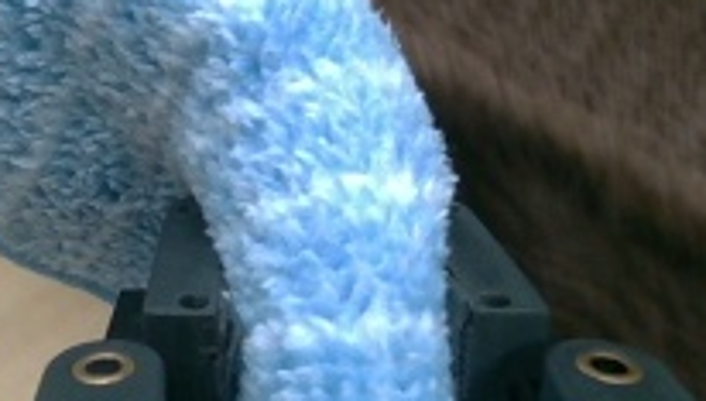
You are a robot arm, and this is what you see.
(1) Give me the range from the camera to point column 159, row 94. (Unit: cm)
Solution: Depth: 8.3 cm.
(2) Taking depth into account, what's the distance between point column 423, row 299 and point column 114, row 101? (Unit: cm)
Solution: Approximately 4.3 cm.
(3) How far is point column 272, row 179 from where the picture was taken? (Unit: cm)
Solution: Looks like 7.8 cm.
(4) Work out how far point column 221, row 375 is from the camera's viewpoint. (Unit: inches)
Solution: Looks like 2.9 in.
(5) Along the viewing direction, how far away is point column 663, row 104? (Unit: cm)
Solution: Point column 663, row 104 sits about 27.5 cm away.
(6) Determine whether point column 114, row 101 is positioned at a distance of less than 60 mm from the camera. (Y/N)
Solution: N
